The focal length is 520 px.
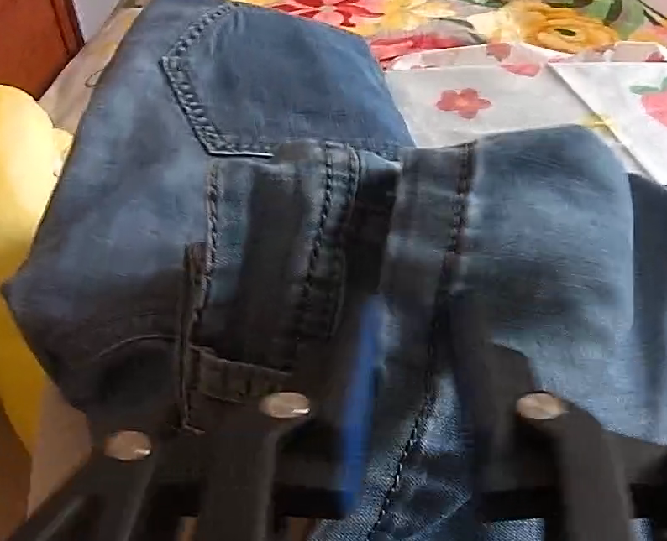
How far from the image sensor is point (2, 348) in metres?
0.356

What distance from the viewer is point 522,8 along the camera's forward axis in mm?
931

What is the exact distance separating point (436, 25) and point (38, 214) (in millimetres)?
779

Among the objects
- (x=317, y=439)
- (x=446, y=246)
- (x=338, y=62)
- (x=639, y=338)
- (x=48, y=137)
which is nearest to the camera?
(x=317, y=439)

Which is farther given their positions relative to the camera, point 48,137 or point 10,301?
point 48,137

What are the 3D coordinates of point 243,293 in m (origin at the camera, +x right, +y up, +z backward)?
(-0.022, -0.006, -0.126)

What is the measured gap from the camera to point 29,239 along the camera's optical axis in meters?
0.423

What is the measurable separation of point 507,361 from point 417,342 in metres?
0.029

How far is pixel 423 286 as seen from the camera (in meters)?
0.118

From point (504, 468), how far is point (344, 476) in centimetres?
2.3

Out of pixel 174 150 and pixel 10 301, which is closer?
pixel 10 301

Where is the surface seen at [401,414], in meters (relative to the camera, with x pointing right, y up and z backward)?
(0.014, -0.033, -0.114)

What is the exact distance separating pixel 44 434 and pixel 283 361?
0.471ft

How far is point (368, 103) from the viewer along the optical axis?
24.9 cm

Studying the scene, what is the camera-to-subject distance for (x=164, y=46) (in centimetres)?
24.8

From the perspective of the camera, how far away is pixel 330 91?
0.248m

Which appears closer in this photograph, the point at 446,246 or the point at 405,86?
the point at 446,246

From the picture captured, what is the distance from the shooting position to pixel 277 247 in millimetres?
123

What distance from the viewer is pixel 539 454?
71mm

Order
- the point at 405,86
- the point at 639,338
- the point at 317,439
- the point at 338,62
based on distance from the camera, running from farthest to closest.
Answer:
the point at 405,86
the point at 338,62
the point at 639,338
the point at 317,439

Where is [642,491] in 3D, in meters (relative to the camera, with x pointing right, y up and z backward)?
(0.044, -0.036, -0.063)

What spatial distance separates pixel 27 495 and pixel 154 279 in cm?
36.0

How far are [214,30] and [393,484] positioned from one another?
0.806 feet
